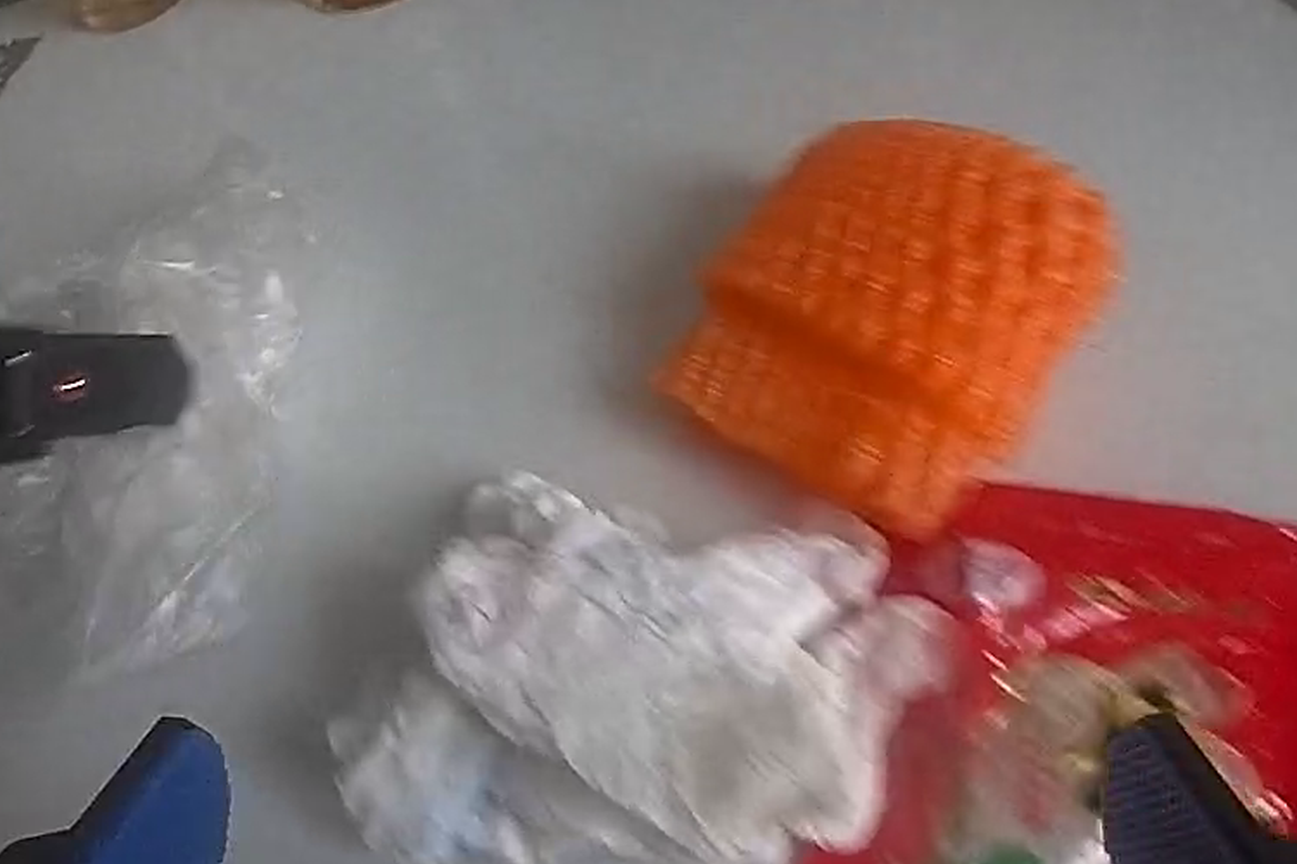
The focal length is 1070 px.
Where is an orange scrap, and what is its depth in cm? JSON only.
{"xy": [890, 317], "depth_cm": 17.7}
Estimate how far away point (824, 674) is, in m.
0.153
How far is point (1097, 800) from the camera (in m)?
0.150
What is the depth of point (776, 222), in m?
0.195
